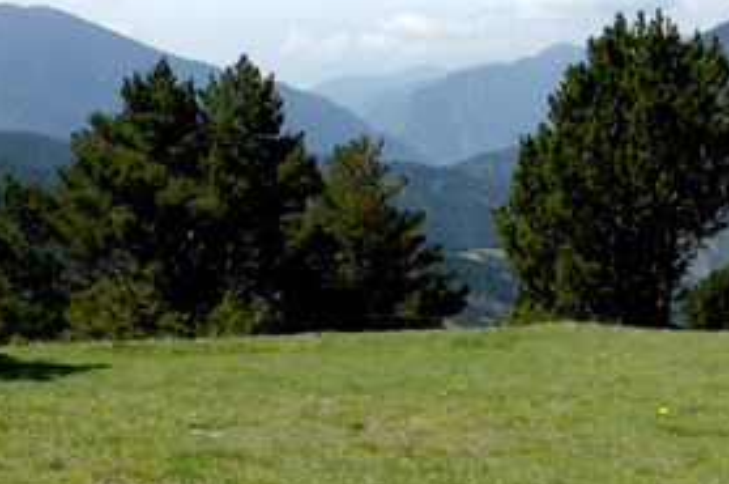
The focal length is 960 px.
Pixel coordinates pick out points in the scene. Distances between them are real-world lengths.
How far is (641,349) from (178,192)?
33.3 m

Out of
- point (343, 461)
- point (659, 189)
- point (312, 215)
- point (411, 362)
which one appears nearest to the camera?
point (343, 461)

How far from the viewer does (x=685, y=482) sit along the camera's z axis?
38.9 feet

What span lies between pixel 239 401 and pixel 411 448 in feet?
18.4

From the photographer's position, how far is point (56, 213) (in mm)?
62151

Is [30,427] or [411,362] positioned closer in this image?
[30,427]

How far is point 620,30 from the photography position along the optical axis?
42852 mm

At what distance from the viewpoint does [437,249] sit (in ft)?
220

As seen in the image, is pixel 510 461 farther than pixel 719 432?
No

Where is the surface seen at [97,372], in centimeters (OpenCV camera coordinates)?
(-641, 311, 2431)

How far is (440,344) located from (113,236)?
101 feet

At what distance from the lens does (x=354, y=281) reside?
210ft

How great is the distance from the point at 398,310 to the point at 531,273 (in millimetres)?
16122

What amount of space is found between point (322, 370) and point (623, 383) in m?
7.62

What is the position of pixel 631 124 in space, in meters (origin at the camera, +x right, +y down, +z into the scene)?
(12.25, -5.39, 42.99)

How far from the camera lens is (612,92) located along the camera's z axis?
143 ft

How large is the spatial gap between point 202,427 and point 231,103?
46475mm

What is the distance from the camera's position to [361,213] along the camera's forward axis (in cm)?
6381

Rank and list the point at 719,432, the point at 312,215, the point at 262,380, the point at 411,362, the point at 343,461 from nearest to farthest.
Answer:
the point at 343,461
the point at 719,432
the point at 262,380
the point at 411,362
the point at 312,215

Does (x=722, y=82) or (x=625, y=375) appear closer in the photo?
(x=625, y=375)

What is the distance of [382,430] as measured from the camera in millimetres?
15806

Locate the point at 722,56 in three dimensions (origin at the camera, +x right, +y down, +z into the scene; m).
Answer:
(16.60, -8.57, 42.83)

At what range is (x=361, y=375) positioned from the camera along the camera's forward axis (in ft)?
77.2
